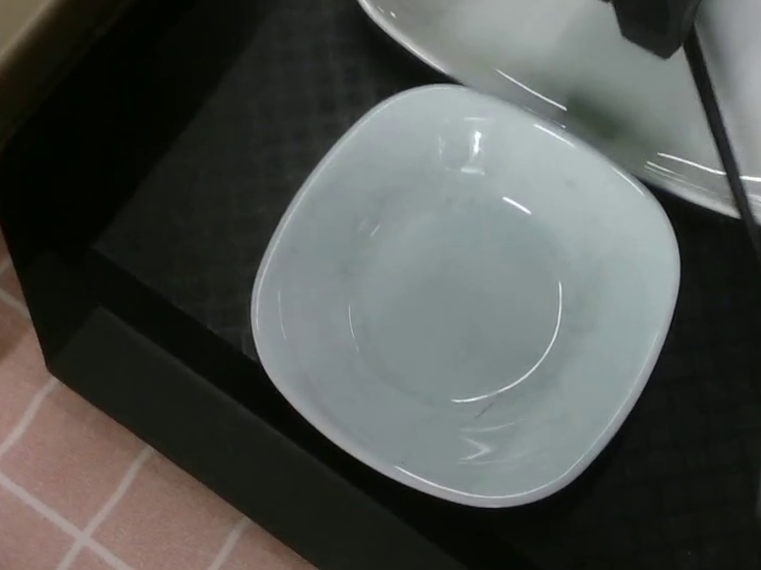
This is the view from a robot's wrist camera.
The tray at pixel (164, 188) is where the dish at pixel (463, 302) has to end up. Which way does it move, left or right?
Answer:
left
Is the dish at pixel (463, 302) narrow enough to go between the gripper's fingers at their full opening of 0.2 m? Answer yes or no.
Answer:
yes
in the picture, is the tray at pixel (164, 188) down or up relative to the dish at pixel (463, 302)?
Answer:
up
